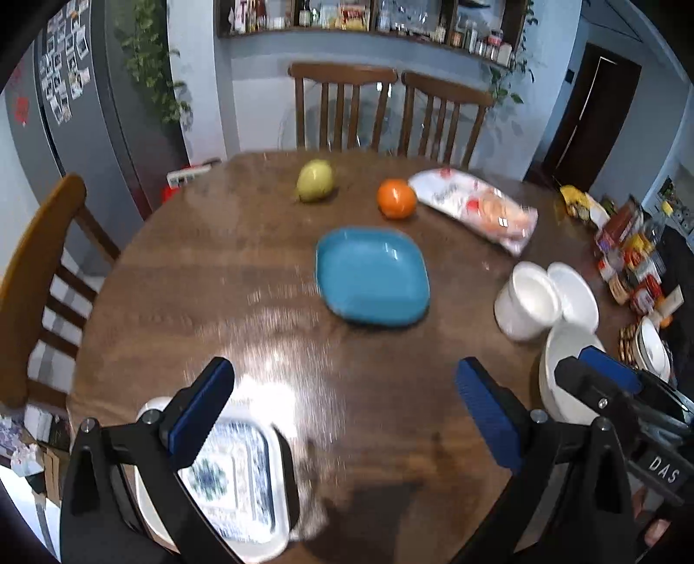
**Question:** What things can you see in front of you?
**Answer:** A table with plates, white containers, fruit, a plastic package and some bottles and jars, with chairs around it.

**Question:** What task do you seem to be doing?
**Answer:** Probably handling or arranging tableware and food

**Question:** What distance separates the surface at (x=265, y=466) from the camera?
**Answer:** around 0.184 meters

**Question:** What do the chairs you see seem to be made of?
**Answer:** Brown wood

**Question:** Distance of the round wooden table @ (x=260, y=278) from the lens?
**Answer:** around 0.313 meters

